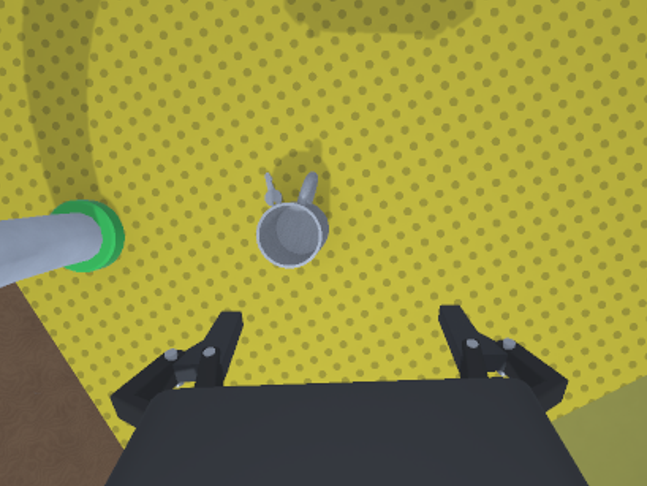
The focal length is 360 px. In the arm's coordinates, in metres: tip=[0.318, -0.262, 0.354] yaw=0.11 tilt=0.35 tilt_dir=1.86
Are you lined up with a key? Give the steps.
Key: pixel (271, 192)
Spot straight below the gripper: (354, 242)
Error right in the image ≈ -0.102 m
Error up in the image ≈ 0.063 m
Image right, in the arm's axes = (cos(yaw), sin(yaw)) = (cos(0.11), sin(0.11)) = (0.994, 0.110)
Image up, in the arm's axes = (-sin(yaw), cos(yaw)) = (-0.110, 0.994)
Move = error right * image right + error up * image up = -0.102 * (0.994, 0.110) + 0.063 * (-0.110, 0.994) = (-0.108, 0.051) m
Target = tip + move = (0.318, -0.262) + (-0.108, 0.051) = (0.210, -0.211) m
Distance to move = sqrt((-0.108)^2 + 0.051^2) = 0.119 m
Lined up (within 0.02 m)? 0.119 >= 0.02, so no
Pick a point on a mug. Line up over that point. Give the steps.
Mug: pixel (293, 228)
Spot straight below the gripper: (354, 242)
Error right in the image ≈ -0.076 m
Error up in the image ≈ 0.017 m
Image right, in the arm's axes = (cos(yaw), sin(yaw)) = (cos(0.11), sin(0.11)) = (0.994, 0.110)
Image up, in the arm's axes = (-sin(yaw), cos(yaw)) = (-0.110, 0.994)
Move = error right * image right + error up * image up = -0.076 * (0.994, 0.110) + 0.017 * (-0.110, 0.994) = (-0.077, 0.009) m
Target = tip + move = (0.318, -0.262) + (-0.077, 0.009) = (0.241, -0.253) m
Distance to move = sqrt((-0.077)^2 + 0.009^2) = 0.078 m
Lined up before the move (within 0.02 m)? 0.078 >= 0.02, so no
